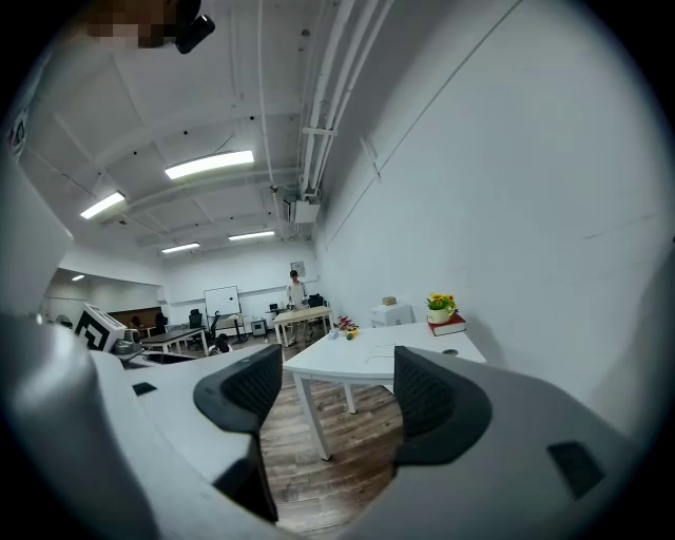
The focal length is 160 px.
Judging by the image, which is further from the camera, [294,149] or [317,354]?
[294,149]

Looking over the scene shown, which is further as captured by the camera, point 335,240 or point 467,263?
point 335,240

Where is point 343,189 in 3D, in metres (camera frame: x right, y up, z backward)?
(0.138, 1.296, -2.458)

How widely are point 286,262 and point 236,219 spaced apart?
2.147 meters

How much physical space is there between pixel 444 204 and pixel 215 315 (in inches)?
242.24

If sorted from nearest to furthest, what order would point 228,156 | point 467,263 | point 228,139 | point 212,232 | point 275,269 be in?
point 467,263, point 228,156, point 228,139, point 212,232, point 275,269

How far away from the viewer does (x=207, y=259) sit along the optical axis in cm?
475.6

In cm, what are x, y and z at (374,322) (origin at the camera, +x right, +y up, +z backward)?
(38.2, -51.4, -145.4)

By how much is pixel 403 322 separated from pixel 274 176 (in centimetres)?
338.5

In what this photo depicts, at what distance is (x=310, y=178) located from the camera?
8.019ft

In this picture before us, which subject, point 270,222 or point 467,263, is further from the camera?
point 270,222

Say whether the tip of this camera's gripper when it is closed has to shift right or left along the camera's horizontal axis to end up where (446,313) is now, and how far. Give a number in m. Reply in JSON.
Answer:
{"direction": "right", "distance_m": 0.616}

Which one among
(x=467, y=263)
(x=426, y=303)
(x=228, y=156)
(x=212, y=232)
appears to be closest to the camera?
(x=467, y=263)

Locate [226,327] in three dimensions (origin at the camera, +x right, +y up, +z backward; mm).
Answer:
(-3445, -1880, -4336)

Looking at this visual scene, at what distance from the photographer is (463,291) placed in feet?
2.734

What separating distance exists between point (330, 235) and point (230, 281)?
12.651 ft

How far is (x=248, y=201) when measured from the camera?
3536mm

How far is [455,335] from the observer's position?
0.652m

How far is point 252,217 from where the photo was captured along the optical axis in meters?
4.291

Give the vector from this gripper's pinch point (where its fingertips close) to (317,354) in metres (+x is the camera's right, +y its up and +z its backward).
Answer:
(-0.090, -0.445, -0.743)

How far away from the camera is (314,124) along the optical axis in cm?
135.2

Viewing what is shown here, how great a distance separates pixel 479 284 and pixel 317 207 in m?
3.271

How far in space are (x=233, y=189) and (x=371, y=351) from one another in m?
3.751

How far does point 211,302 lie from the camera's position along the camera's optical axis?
4472 millimetres

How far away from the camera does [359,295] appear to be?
8.252 ft

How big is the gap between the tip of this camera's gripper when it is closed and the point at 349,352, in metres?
0.809

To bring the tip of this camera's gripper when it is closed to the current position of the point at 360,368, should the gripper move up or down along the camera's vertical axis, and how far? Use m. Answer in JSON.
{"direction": "down", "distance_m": 0.372}
